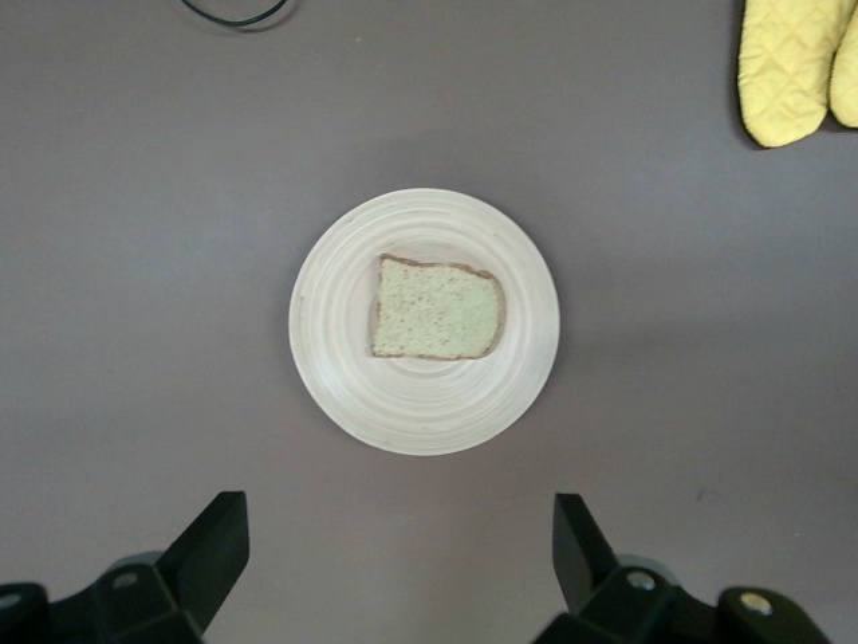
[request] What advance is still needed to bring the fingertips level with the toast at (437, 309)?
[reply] Approx. 17.0 in
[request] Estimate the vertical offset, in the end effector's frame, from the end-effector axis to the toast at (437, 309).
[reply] 1.8 in up
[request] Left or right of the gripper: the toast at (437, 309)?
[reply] Right
